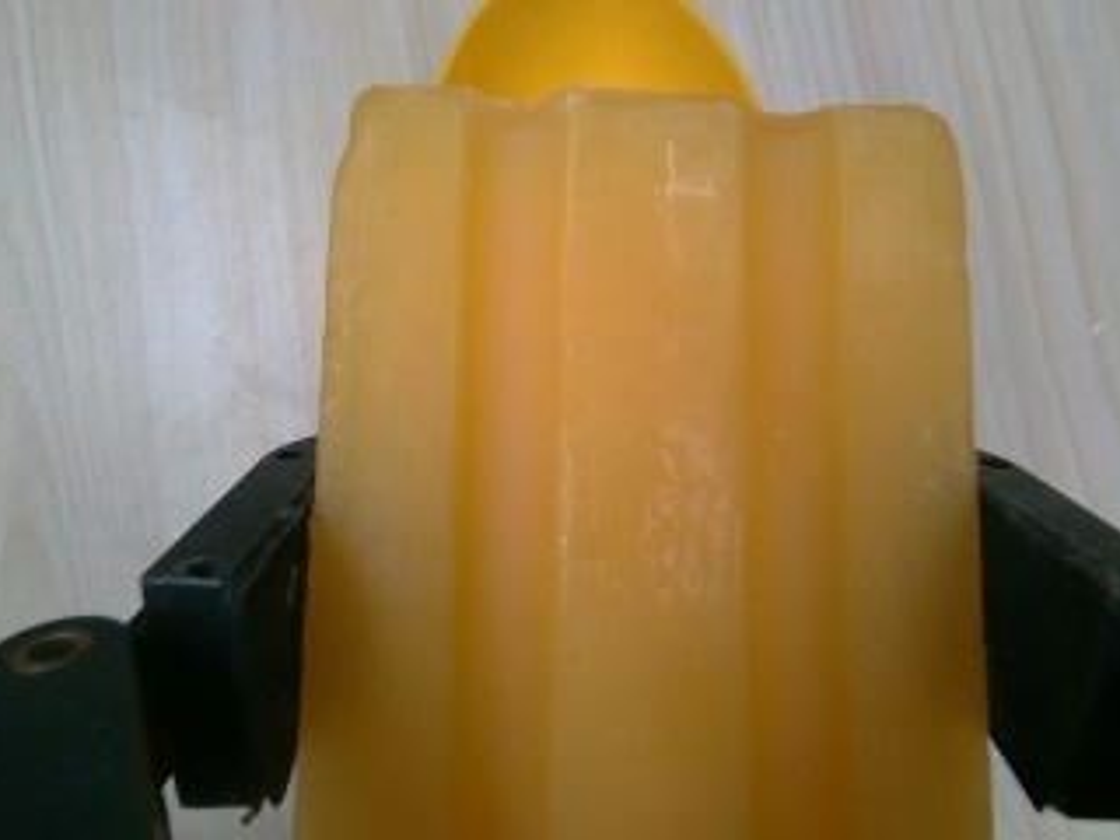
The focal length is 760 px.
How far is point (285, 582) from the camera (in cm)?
7.2
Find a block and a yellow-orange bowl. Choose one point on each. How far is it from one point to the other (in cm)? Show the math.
Block: pixel (649, 474), depth: about 7.4 cm
Yellow-orange bowl: pixel (596, 57), depth: about 16.7 cm
Difference in the image plane: about 8.5 cm
Depth difference = 16.7 - 7.4 = 9.3 cm
Straight-line distance = sqrt(difference in the image plane^2 + depth difference^2) = sqrt(8.5^2 + 9.3^2) = 12.6 cm
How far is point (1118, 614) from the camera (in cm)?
6.2
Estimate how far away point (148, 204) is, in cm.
20.9
